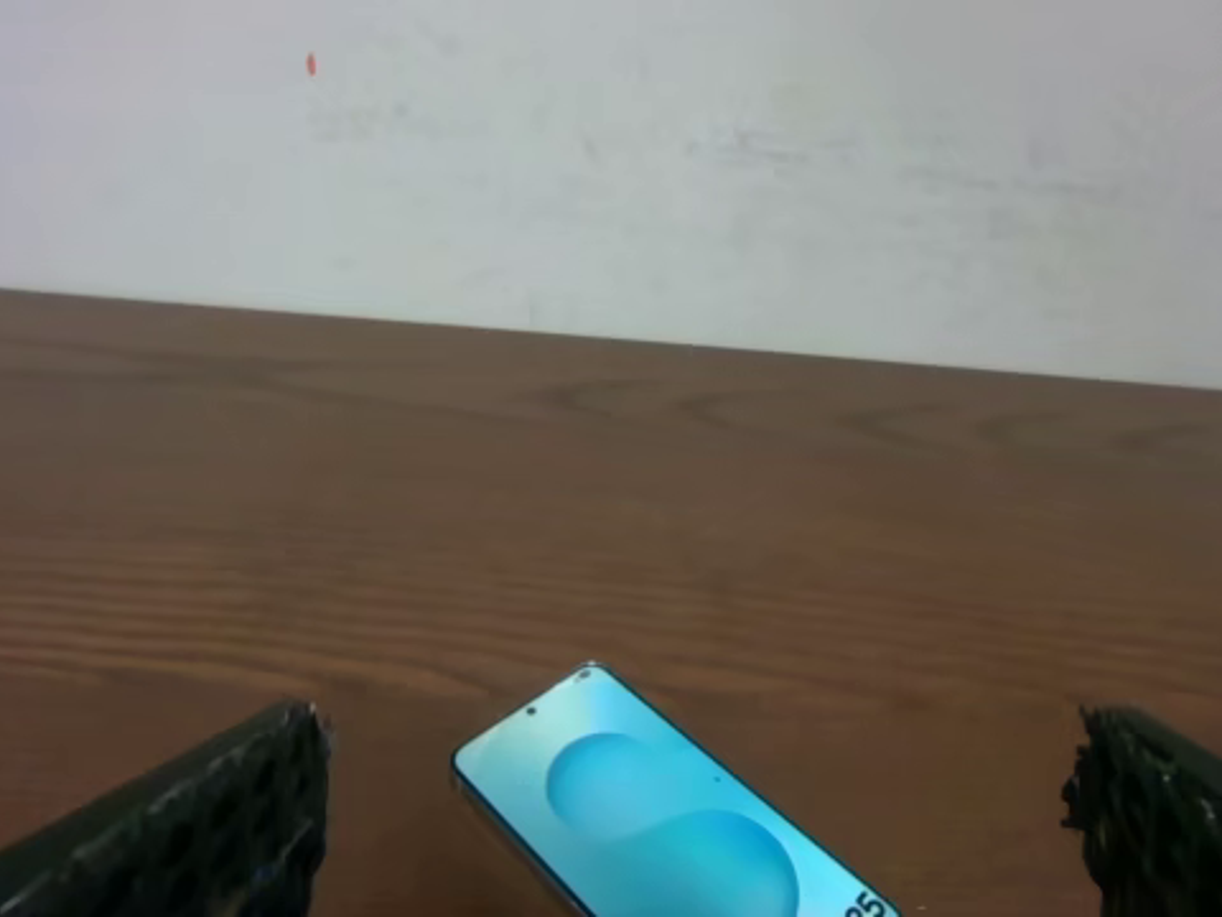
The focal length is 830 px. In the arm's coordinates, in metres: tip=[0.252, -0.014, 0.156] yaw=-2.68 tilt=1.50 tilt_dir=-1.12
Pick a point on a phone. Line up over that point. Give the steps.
Phone: pixel (655, 841)
Spot straight below the gripper: below the picture
Offset right in the picture ≈ 0.007 m
Offset up in the picture ≈ 0.098 m
Picture right, in the arm's axes = (cos(yaw), sin(yaw)) = (cos(-2.68), sin(-2.68)) = (-0.895, -0.445)
Picture up, in the arm's axes = (-sin(yaw), cos(yaw)) = (0.445, -0.895)
Move = offset right × picture right + offset up × picture up = 0.007 × (-0.895, -0.445) + 0.098 × (0.445, -0.895) = (0.037, -0.091) m
Goal = tip + move = (0.252, -0.014) + (0.037, -0.091) = (0.289, -0.105) m
Distance to move = √(0.037² + (-0.091)²) = 0.098 m
Lined up before the move (within 0.02 m)? 0.098 ≥ 0.02, so no
